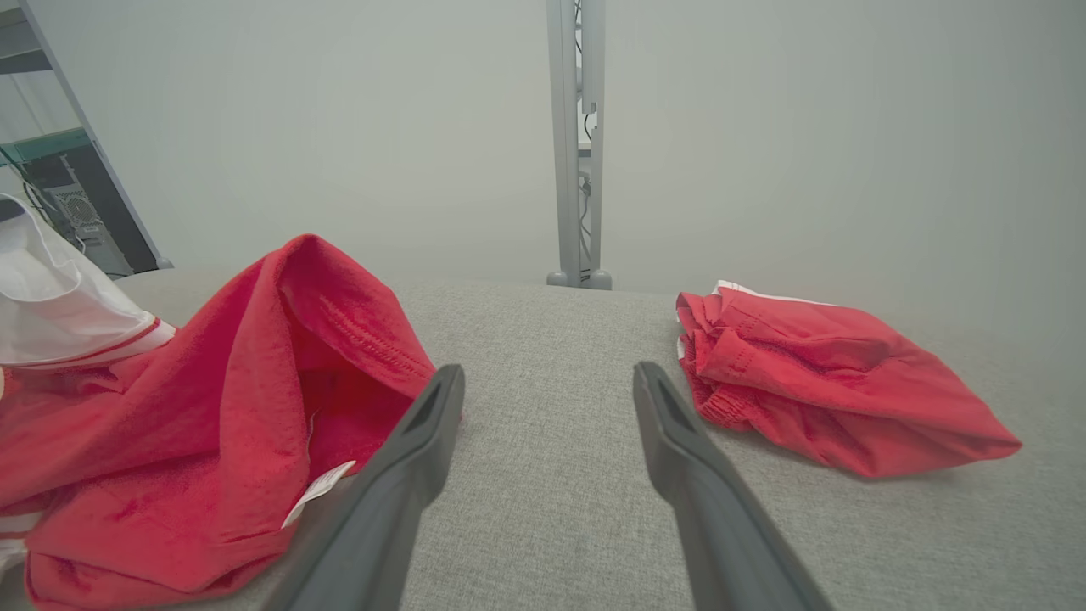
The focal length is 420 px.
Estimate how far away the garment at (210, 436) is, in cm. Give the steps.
True size ~ 11.0 cm
Opposite edges: (168, 340), (268, 564)
Apparent size = sqrt((268 - 168)**2 + (564 - 340)**2) = 245 px
Distance = focal length * true size / apparent size = 420 * 11.0 / 245 = 18.9 cm
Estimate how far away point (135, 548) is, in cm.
17.1
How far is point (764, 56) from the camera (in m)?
0.520
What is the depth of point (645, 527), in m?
0.194
